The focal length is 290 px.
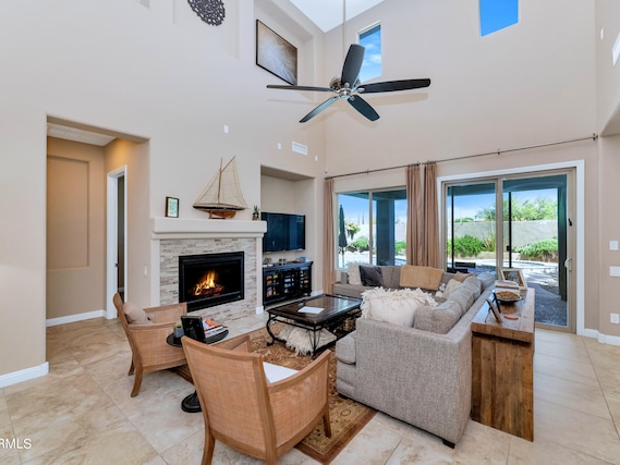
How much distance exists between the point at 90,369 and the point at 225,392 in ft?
8.24

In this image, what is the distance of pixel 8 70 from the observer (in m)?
2.77

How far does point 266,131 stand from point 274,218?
1.74m

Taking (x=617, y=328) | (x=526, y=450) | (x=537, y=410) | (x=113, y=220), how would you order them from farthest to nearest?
(x=113, y=220) > (x=617, y=328) > (x=537, y=410) > (x=526, y=450)

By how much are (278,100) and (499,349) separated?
544 centimetres

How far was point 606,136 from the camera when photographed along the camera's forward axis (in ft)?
12.9

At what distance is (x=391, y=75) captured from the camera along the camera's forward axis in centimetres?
594

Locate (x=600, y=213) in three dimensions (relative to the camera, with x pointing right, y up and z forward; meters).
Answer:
(3.91, 0.25, 3.99)

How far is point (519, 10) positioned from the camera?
15.2 feet

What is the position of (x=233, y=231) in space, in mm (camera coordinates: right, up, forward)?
(-1280, 22, 4768)

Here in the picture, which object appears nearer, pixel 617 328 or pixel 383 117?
pixel 617 328

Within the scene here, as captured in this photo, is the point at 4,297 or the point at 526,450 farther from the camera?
the point at 4,297

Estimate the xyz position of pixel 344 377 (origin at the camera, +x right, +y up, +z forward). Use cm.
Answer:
(30, -126, 253)

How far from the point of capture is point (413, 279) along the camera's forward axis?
5148mm

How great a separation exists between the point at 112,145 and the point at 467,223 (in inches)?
247

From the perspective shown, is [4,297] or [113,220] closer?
[4,297]

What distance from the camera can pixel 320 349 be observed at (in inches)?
138

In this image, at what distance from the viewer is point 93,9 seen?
11.0 ft

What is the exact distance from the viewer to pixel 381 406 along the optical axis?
2293 mm

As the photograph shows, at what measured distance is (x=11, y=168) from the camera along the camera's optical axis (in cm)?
277

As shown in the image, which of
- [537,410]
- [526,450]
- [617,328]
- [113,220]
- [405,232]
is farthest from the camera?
[405,232]

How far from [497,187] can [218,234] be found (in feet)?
15.4

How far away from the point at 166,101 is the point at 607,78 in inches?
221
